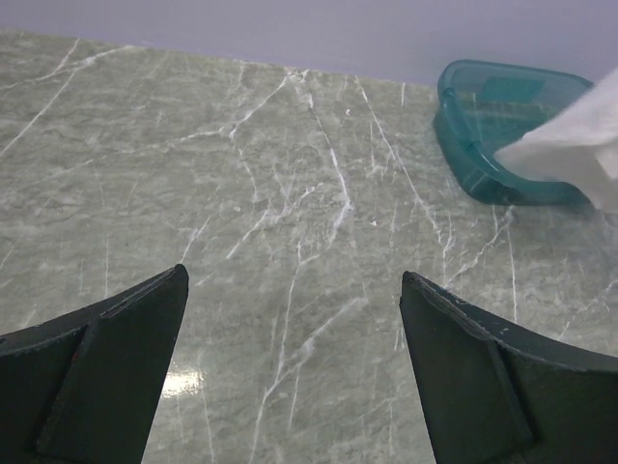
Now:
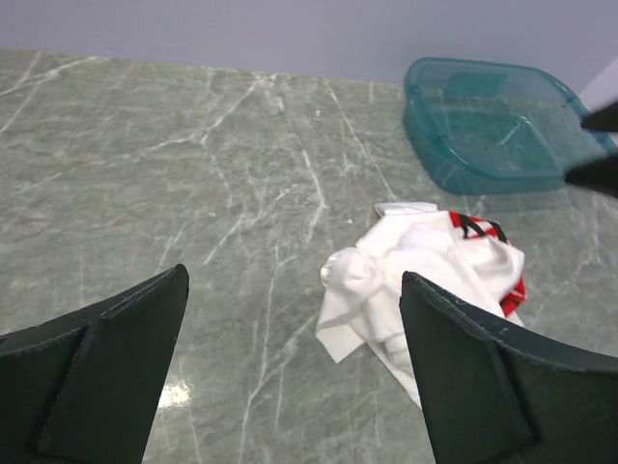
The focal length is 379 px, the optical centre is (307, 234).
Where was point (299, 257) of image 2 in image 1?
[322, 257]
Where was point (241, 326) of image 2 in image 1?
[260, 323]
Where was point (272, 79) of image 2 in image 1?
[303, 76]
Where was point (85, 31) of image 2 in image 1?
[122, 20]
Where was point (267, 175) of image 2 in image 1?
[294, 172]
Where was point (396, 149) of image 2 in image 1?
[425, 152]
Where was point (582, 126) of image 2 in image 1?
moved
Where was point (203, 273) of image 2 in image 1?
[225, 267]
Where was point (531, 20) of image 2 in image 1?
[576, 25]
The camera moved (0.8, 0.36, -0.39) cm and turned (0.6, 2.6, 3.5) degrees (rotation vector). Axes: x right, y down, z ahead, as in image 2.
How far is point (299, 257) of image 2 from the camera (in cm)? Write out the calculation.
Same point in image 1: (322, 257)
Lens distortion: small
With the camera's turn undone = (322, 257) rotated by (-0.6, -2.6, -3.5) degrees = (306, 261)
Parallax in x = 306 - 299 = 7 px, too small to triangulate
Estimated depth ~ 45.8 cm
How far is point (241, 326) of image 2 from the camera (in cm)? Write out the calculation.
Same point in image 1: (260, 323)
Lens distortion: small
With the camera's turn undone = (260, 323) rotated by (-0.6, -2.6, -3.5) degrees = (248, 331)
Parallax in x = 248 - 241 = 7 px, too small to triangulate
Estimated depth ~ 39.8 cm
